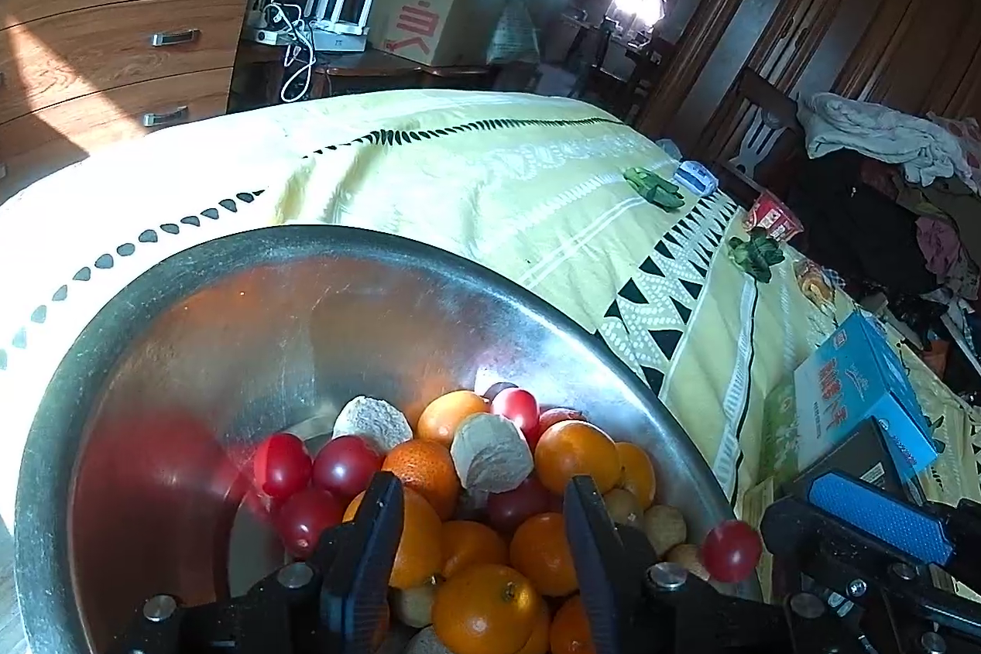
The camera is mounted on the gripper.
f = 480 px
(1) I'd like to know which is nearer the camera: the blue box or the red tomato. Format: JSON
Solution: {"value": "red tomato"}
(2) Would the rough brown fruit make it through a 2 inches-wide passage? Format: JSON
Solution: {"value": true}
(3) Looking at this photo, what's the depth of the steel bowl, in inches? Format: JSON
Solution: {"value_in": 8.0}
